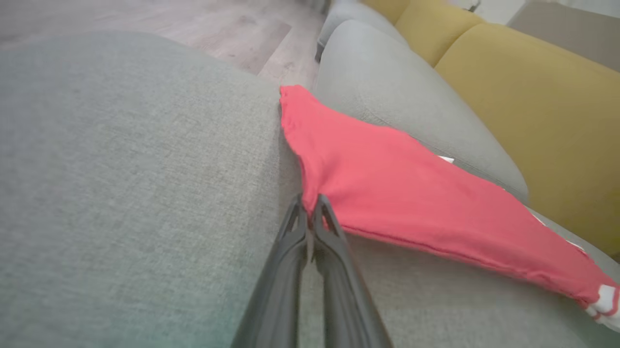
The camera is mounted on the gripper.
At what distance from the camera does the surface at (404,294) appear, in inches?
5.8 in

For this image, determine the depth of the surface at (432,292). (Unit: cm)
15.7 cm

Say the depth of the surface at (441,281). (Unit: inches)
6.5 in

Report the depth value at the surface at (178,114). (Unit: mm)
177 mm

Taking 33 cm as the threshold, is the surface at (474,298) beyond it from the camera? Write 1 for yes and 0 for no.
0

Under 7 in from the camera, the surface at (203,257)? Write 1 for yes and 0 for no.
1

